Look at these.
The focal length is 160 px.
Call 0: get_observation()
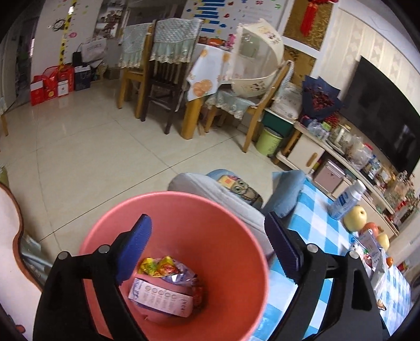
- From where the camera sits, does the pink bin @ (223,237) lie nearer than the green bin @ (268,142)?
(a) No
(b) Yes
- b
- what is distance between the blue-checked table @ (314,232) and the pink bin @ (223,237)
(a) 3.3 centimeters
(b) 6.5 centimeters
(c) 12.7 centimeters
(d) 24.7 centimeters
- d
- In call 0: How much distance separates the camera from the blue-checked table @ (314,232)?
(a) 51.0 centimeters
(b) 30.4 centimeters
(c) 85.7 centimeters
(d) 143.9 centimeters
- b
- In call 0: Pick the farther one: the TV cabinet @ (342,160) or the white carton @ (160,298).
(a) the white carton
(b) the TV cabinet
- b
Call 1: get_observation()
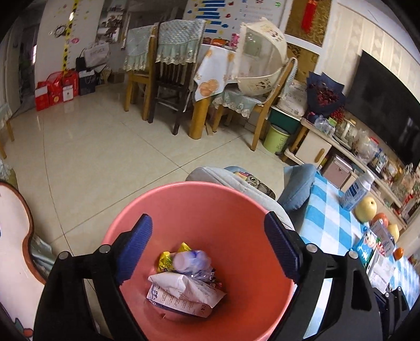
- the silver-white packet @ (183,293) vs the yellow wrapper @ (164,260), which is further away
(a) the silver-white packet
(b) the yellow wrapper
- b
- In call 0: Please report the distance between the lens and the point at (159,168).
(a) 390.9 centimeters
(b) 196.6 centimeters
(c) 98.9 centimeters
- c
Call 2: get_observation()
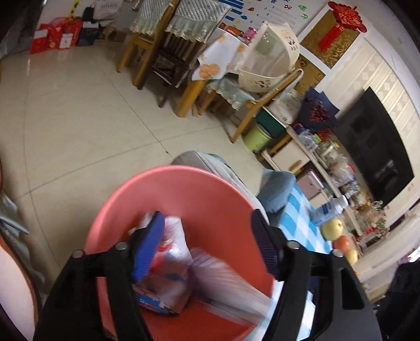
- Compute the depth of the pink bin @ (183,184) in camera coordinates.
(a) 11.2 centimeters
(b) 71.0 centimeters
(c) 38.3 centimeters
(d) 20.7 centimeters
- d
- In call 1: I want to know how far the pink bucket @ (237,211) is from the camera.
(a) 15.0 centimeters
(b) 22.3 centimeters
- b
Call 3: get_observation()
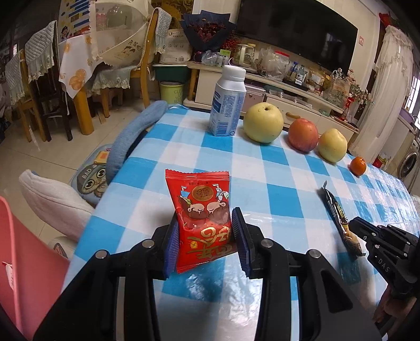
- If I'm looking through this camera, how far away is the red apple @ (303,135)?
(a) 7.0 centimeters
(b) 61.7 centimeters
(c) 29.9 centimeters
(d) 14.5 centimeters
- c
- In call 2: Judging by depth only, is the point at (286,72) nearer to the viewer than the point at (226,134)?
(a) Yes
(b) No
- a
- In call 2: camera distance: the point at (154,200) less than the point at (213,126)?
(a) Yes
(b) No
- a
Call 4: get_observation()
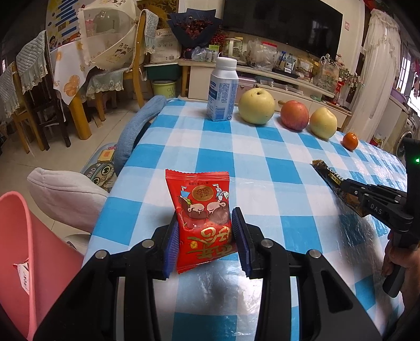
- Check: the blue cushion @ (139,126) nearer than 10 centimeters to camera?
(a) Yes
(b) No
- b
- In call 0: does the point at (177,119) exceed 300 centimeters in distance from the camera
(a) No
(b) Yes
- a
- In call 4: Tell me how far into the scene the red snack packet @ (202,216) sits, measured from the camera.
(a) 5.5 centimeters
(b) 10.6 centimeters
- b
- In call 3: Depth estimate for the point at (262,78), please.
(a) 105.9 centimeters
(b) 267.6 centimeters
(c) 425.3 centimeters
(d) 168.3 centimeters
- a
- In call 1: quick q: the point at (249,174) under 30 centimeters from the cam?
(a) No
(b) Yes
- a
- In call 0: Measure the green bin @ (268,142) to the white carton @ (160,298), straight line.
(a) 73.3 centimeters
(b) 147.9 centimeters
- b
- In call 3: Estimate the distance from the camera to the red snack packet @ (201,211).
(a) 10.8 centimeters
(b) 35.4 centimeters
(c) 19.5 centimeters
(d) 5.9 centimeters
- a
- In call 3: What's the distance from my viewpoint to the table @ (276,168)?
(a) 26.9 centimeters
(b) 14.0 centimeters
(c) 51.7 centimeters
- a
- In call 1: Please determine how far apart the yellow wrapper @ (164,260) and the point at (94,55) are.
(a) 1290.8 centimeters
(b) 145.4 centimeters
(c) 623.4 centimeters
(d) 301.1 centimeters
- d
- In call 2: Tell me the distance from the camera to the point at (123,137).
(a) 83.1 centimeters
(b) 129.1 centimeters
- a
